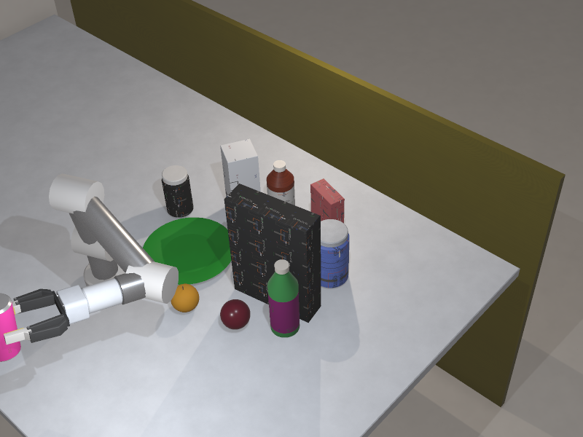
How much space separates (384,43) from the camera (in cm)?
386.9

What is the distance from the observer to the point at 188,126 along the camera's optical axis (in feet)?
7.709

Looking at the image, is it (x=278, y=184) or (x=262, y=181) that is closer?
(x=278, y=184)

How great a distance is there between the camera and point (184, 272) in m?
1.933

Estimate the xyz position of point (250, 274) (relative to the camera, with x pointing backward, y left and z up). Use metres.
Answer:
(-1.824, 0.092, -0.126)

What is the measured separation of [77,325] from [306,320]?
0.513m

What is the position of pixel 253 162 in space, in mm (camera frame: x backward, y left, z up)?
(-1940, 89, 134)

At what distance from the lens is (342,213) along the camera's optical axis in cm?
188.6

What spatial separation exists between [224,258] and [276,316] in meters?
0.266

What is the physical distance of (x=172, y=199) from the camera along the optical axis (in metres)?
2.028

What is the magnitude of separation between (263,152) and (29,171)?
63.8 centimetres

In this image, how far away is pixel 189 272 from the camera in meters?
1.932

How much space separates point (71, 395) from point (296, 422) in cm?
47.5

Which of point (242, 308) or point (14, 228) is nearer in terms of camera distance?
point (242, 308)

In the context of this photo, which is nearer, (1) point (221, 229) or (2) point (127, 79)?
(1) point (221, 229)

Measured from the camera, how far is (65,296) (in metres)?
1.584

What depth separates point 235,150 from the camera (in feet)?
6.393

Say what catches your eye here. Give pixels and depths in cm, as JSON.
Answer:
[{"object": "bottle", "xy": [283, 301], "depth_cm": 170.6}, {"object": "jar", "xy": [177, 191], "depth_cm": 200.7}]
